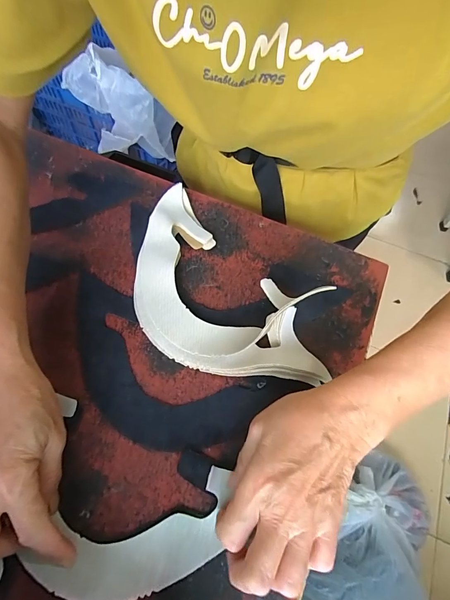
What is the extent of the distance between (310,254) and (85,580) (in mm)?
353

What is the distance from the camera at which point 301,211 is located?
444 mm

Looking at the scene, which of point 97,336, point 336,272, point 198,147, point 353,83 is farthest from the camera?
point 198,147

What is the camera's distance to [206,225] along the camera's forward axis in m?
0.39

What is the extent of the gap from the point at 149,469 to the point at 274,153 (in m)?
0.31

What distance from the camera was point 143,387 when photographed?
30.3 cm

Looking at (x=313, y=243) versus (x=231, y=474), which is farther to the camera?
(x=313, y=243)

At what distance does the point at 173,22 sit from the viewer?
8.55 inches

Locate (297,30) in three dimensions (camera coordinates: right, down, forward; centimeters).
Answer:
(4.3, -16.0, 19.6)

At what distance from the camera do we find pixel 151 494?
26.5 centimetres

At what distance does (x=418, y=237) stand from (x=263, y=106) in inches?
60.22

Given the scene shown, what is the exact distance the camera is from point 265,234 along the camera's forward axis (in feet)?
1.27

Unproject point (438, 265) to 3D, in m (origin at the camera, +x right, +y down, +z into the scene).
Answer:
(0.881, -0.143, 1.360)

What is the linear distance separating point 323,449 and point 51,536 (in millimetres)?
194

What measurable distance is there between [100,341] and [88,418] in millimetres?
72

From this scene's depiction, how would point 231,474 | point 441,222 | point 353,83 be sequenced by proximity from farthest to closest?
point 441,222 → point 231,474 → point 353,83

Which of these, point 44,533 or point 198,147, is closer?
point 44,533

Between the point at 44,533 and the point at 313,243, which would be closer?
the point at 44,533

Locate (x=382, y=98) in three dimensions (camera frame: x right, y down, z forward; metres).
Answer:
(0.103, -0.132, 0.215)

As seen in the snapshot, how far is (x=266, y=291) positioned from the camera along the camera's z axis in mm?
329

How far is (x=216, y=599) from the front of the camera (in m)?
0.24

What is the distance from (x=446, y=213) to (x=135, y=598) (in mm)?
1736

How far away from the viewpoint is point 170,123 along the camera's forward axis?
991mm
